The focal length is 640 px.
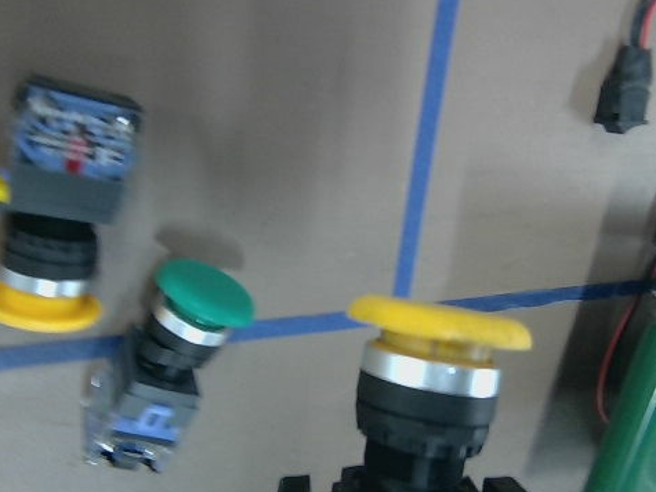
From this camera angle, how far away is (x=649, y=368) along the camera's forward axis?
30.1 centimetres

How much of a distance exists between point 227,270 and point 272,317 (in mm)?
32

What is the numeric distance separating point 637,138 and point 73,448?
0.31 meters

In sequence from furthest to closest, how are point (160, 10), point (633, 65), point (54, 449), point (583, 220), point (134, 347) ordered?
point (583, 220), point (633, 65), point (54, 449), point (134, 347), point (160, 10)

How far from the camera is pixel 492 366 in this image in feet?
0.41

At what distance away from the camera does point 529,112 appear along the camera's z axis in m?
0.29

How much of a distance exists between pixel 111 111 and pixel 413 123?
12.6 cm

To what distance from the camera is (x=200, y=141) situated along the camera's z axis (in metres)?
0.24

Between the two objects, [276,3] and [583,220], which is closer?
[276,3]

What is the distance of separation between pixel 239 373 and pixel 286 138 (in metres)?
0.11

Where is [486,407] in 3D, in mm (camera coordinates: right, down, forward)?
(31, 31, 123)

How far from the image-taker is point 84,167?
0.666ft

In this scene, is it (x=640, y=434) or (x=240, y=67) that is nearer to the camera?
(x=240, y=67)

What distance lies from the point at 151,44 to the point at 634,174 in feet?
0.82

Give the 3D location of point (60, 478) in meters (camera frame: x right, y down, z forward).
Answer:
(-0.114, 0.099, 0.272)

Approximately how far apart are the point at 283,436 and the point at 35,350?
0.401ft

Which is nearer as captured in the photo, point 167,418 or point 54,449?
point 167,418

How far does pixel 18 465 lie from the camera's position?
262 mm

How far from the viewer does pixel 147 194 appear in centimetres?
24.2

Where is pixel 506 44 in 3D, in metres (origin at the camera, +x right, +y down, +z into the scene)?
(0.076, -0.086, 0.277)

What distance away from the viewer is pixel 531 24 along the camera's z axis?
278 mm

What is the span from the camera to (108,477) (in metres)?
0.28

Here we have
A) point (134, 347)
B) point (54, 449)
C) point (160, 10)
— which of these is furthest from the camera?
point (54, 449)
